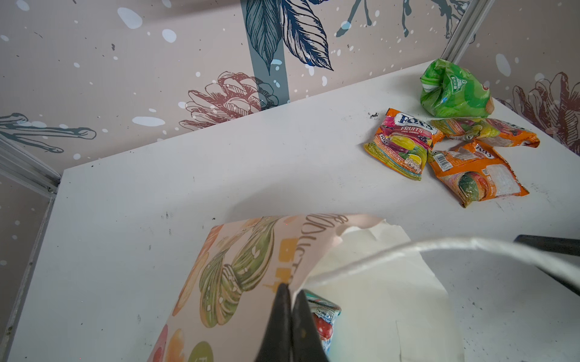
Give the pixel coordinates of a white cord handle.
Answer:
(439, 246)

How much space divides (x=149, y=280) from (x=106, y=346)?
0.295ft

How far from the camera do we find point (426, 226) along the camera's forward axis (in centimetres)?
38.1

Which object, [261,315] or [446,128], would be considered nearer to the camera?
[261,315]

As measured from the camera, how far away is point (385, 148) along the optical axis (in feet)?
1.448

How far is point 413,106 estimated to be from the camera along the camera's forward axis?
0.555 metres

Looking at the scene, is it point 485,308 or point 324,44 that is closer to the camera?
point 485,308

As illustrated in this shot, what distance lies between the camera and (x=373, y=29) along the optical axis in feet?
1.790

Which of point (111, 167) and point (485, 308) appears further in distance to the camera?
point (111, 167)

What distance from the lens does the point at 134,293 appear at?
1.121 ft

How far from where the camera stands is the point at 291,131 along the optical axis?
52.6cm

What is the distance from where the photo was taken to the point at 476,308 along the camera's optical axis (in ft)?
1.017

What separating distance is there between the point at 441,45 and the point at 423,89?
27.4 cm

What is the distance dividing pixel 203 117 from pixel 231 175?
19.5cm

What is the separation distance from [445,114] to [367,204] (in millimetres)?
307

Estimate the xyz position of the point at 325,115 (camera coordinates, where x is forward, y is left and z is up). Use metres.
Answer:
(0.552, -0.098, 0.153)

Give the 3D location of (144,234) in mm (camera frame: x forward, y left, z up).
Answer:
(396, 280, -105)

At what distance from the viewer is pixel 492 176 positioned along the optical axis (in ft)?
1.266
